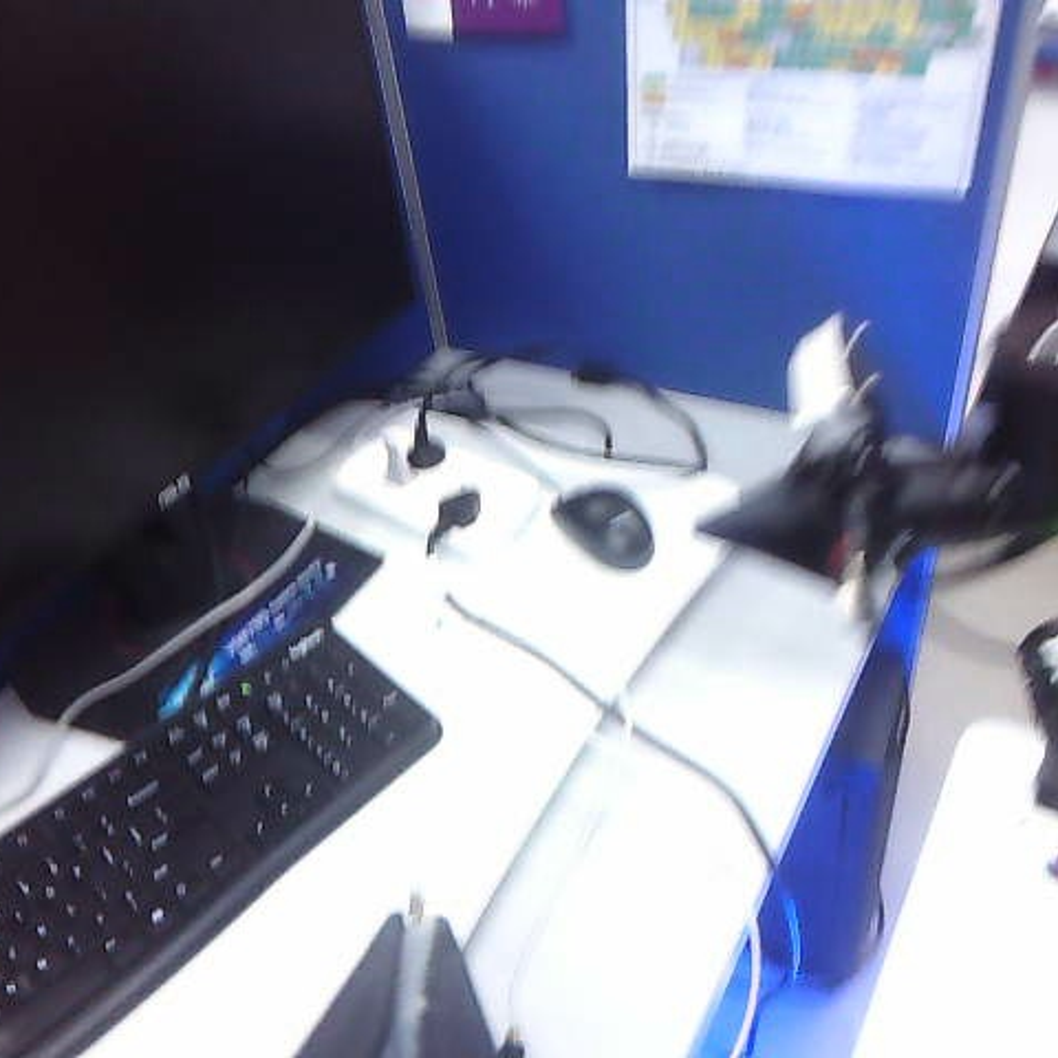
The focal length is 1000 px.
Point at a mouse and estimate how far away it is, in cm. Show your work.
Location: (605, 523)
Opposite edges: (584, 550), (633, 500)
Size in the image = √((633 - 584)² + (550 - 500)²) = 70 px
Physical size ≈ 5.7 cm
Depth = focal length · physical size / size in the image = 1000 · 5.7 / 70 = 81.4 cm
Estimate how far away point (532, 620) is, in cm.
77.6
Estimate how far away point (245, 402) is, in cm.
75.4
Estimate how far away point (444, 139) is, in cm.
102.7
